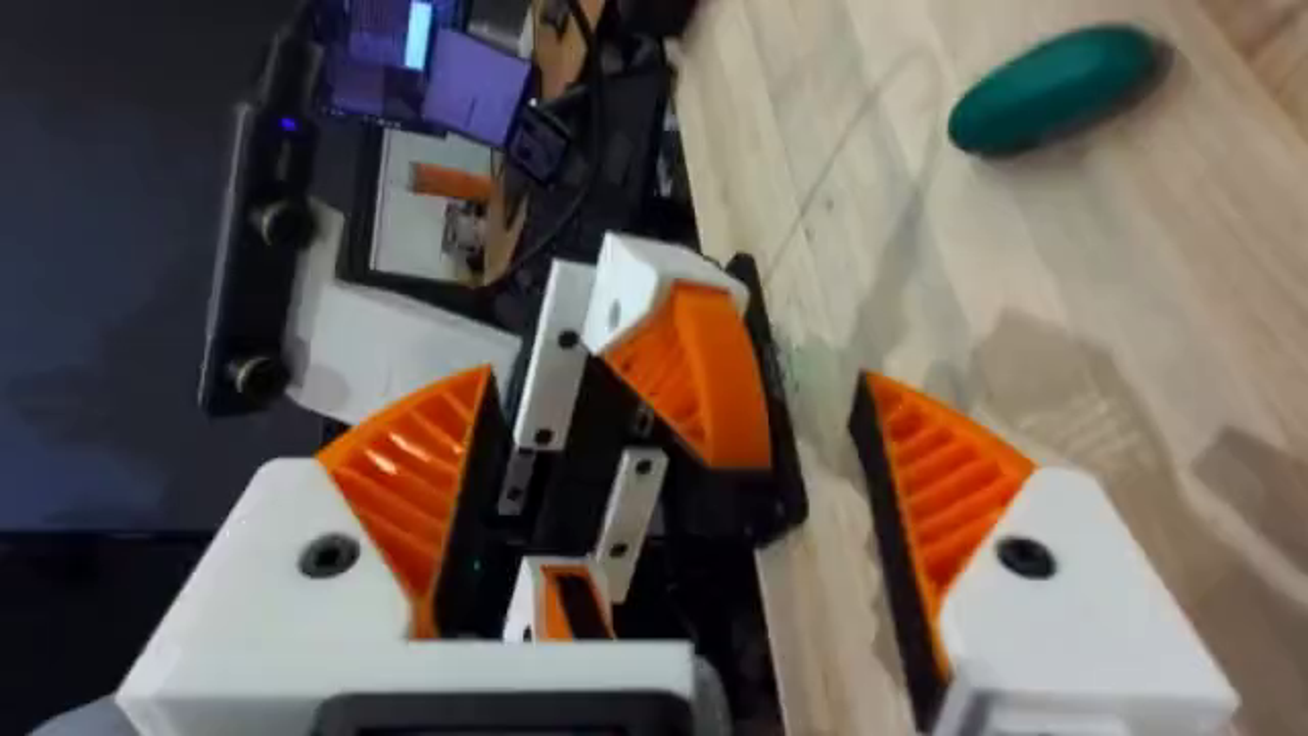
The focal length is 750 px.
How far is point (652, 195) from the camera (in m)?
0.722
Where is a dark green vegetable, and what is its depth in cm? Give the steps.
Position in the image: (1096, 68)
Edges: (1038, 45), (1075, 129)
Size in the image = √((1075 − 1038)² + (129 − 45)²) = 92 px
Actual size ≈ 3.5 cm
Depth = focal length × actual size / size in the image = 750 × 3.5 / 92 = 28.5 cm
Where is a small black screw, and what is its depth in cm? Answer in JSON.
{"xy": [1024, 555], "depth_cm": 11.9}
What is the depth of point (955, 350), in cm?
34.5
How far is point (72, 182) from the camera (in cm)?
185.1
